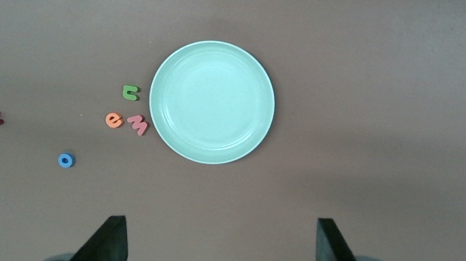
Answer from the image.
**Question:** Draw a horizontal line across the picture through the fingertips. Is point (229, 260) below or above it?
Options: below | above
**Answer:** below

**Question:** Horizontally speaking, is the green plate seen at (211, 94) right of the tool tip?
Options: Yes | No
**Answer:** No

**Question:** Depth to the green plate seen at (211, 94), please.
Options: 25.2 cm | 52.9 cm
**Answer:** 52.9 cm

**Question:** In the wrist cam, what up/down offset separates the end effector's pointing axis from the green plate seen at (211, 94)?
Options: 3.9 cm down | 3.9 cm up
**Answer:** 3.9 cm up

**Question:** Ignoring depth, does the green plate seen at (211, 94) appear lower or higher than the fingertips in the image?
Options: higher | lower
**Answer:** higher

